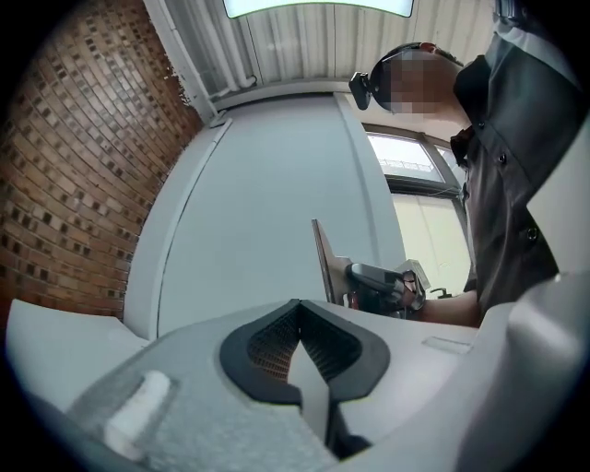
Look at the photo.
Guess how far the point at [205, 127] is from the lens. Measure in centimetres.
101.7
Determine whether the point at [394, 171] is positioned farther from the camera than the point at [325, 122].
yes
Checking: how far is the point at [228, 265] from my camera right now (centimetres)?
46.2
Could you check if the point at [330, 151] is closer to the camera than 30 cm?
no
